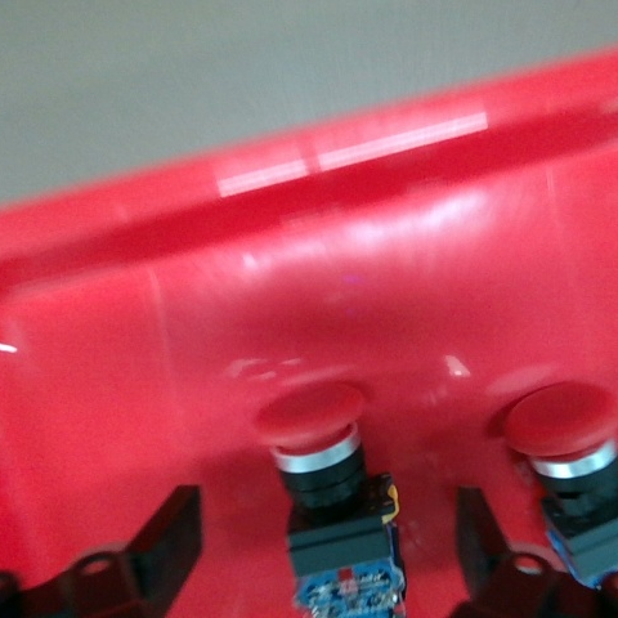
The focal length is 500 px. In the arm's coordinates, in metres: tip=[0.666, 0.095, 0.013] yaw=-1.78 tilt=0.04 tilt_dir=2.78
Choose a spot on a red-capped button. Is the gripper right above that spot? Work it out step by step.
Red-capped button: at (564, 419)
Spot straight below the gripper: (329, 503)
Offset right in the image: about 0.077 m
Offset up in the image: about 0.027 m
Image right, in the arm's axes = (cos(yaw), sin(yaw)) = (cos(-1.78), sin(-1.78)) = (-0.208, -0.978)
Image up, in the arm's axes = (-sin(yaw), cos(yaw)) = (0.978, -0.208)
Move = offset right * image right + offset up * image up = 0.077 * (-0.208, -0.978) + 0.027 * (0.978, -0.208) = (0.010, -0.081) m
Target = tip + move = (0.666, 0.095) + (0.010, -0.081) = (0.676, 0.014) m
Distance to move = sqrt(0.010^2 + (-0.081)^2) = 0.082 m
Lined up (within 0.02 m)? 0.082 >= 0.02, so no
